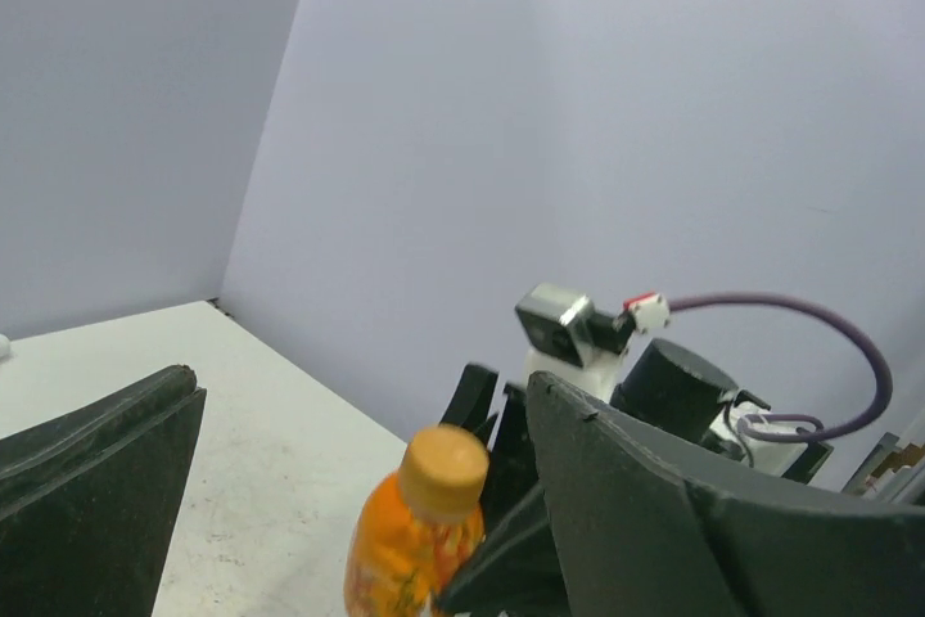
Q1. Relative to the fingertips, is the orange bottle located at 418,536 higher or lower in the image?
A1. lower

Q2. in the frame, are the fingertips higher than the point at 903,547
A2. yes

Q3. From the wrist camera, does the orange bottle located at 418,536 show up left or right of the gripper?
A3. right

